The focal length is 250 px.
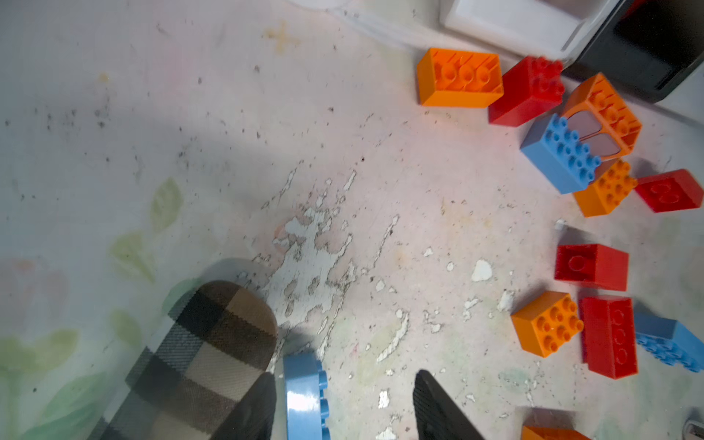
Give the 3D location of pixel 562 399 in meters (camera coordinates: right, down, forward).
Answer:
(0.204, 0.142, 0.228)

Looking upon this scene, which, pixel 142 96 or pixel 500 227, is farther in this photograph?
pixel 500 227

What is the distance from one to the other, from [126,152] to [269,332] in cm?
13.0

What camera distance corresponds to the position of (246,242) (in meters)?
0.160

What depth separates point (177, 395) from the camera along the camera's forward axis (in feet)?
0.395

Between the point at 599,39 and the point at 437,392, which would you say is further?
the point at 599,39

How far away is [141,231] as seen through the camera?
145 millimetres

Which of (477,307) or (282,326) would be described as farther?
(477,307)

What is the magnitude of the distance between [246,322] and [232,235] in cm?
5.4

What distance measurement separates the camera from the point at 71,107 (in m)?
0.139

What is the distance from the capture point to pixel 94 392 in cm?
13.5

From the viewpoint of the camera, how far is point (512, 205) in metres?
0.223

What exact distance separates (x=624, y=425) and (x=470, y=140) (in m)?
0.312

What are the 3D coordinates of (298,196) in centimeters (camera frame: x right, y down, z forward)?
(-3.2, -2.5, 17.1)

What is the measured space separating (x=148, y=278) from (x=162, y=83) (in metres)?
0.112

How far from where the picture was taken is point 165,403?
0.119 metres

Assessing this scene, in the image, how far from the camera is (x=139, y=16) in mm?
152
